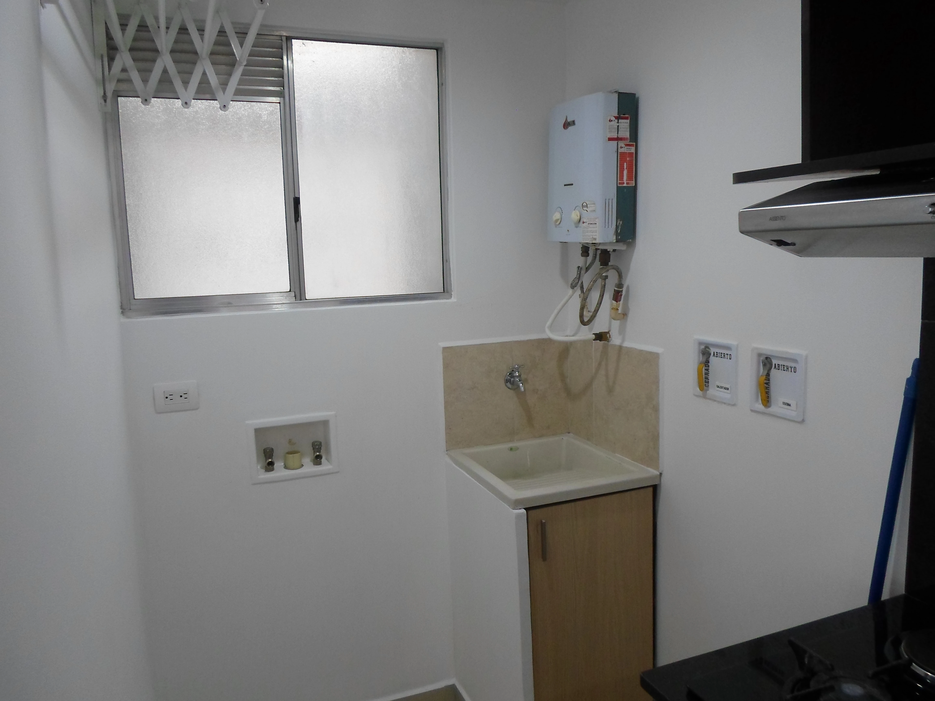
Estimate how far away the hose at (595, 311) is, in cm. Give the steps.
Endpoints: (620, 269), (578, 318)
Actual span ≈ 19.6 cm
Span in the image = √((620 − 578)² + (318 − 269)²) = 65 px
Focal length ≈ 670 px
Depth = focal length × actual span ÷ span in the image = 670 × 19.6 ÷ 65 = 202.0 cm
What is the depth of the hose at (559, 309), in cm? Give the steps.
Endpoints: (571, 288), (571, 341)
Actual span ≈ 16.0 cm
Span in the image = 341 − 288 = 53 px
Depth = focal length × actual span ÷ span in the image = 670 × 16.0 ÷ 53 = 202.3 cm
